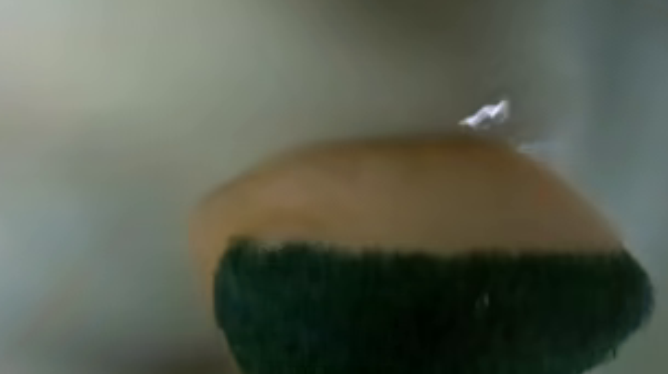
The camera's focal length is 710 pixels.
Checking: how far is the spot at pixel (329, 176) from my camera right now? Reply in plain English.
Along the camera's viewing axis, the spot at pixel (329, 176) is 3.3in out.
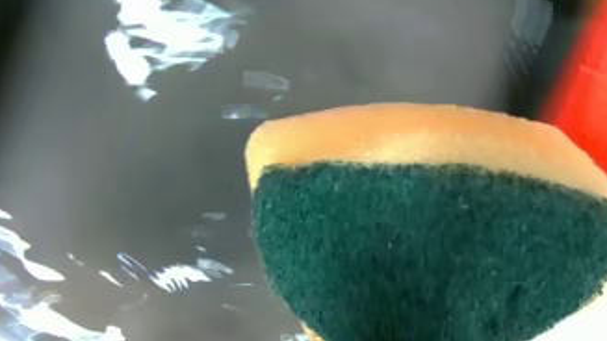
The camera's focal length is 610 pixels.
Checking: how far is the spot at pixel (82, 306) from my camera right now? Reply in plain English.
Along the camera's viewing axis, the spot at pixel (82, 306) is 9.8in out.
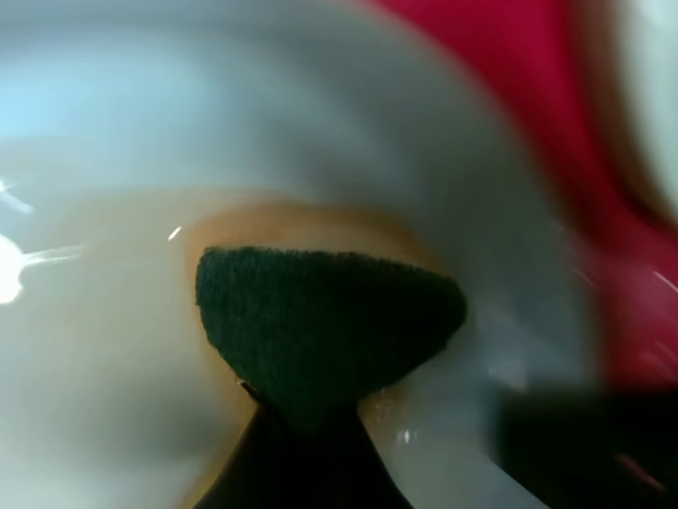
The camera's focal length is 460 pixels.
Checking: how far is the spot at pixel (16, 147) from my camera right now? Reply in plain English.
Along the camera's viewing axis, the spot at pixel (16, 147) is 3.0in out.
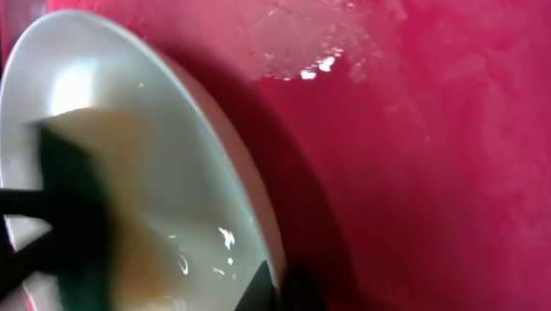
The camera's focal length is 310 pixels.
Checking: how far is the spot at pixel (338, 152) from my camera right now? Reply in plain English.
Along the camera's viewing axis, the spot at pixel (338, 152) is 3.3in out.
